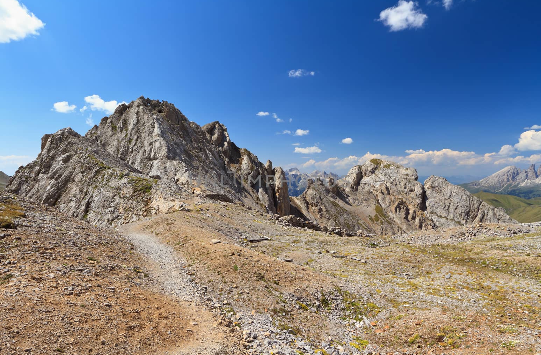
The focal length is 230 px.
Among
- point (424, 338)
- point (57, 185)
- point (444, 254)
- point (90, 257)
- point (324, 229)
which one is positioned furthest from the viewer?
point (57, 185)

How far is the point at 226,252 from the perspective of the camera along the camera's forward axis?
68.4 feet

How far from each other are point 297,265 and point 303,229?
18289 mm

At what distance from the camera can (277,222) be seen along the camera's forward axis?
41366 mm

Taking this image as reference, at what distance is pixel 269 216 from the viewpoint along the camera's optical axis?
44765 mm

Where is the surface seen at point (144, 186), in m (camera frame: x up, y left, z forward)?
(-1.88, 25.65, 46.79)

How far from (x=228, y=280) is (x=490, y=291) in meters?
20.3

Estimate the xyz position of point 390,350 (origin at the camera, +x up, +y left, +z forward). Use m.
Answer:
(-9.31, -6.41, 12.37)

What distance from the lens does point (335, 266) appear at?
77.8 feet

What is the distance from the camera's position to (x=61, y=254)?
50.3 ft

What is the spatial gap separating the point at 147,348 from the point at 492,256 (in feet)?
113

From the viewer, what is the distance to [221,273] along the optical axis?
718 inches

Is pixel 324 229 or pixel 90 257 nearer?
pixel 90 257

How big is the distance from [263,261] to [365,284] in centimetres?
863

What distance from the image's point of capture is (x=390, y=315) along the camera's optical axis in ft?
49.6

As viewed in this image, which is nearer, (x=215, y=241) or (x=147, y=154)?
(x=215, y=241)

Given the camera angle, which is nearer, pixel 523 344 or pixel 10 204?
pixel 523 344

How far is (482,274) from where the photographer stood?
21865 millimetres

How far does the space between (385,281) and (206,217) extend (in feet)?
83.3

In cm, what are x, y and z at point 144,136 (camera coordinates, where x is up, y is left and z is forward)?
(1400, 4342, 7939)

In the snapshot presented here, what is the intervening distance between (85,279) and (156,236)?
56.6ft

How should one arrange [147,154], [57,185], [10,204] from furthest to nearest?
[147,154], [57,185], [10,204]

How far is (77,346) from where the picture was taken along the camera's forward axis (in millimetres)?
8687
